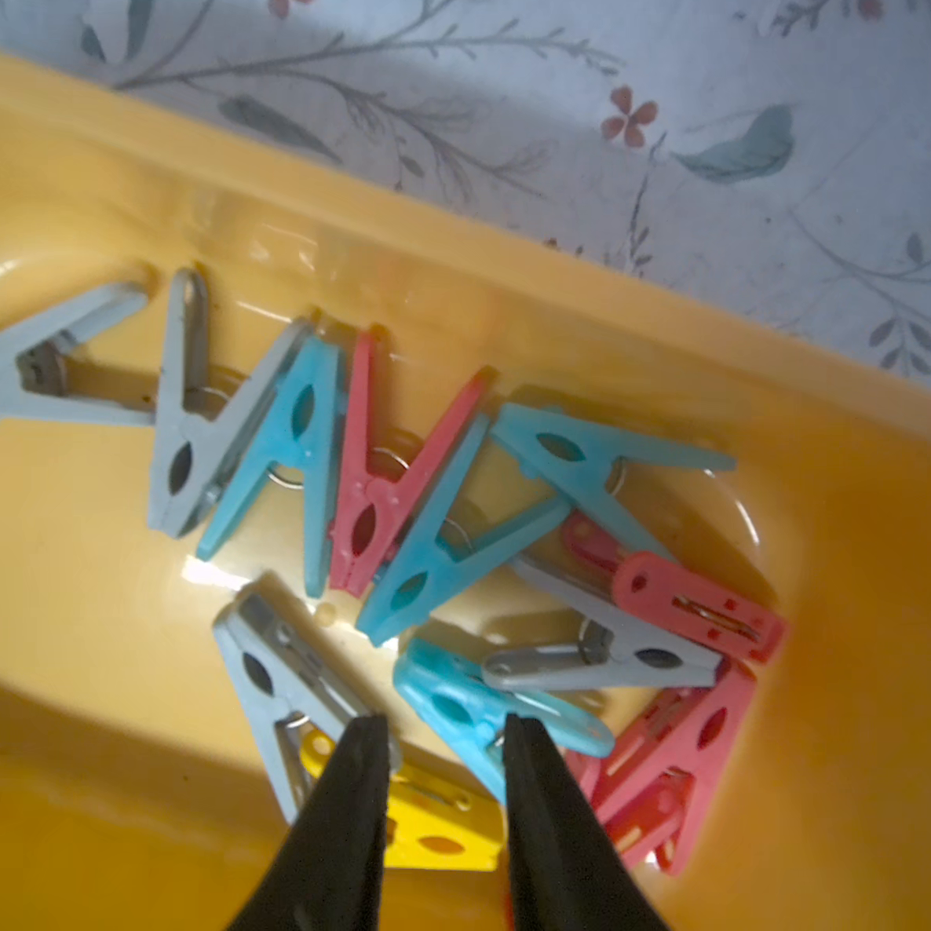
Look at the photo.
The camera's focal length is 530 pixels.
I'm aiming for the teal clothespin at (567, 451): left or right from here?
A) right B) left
A
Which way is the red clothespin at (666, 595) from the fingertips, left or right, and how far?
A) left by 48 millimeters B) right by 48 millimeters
B
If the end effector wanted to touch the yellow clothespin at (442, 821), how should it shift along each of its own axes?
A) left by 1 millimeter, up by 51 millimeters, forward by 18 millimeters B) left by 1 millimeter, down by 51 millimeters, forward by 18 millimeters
B
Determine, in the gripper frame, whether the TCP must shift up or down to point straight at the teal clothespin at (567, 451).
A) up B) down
A
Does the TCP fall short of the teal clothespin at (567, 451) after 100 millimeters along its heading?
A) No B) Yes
A
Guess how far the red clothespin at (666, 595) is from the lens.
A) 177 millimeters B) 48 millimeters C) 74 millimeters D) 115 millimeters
D
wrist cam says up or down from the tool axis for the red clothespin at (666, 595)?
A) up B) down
A
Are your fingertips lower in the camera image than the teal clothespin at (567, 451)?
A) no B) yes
B
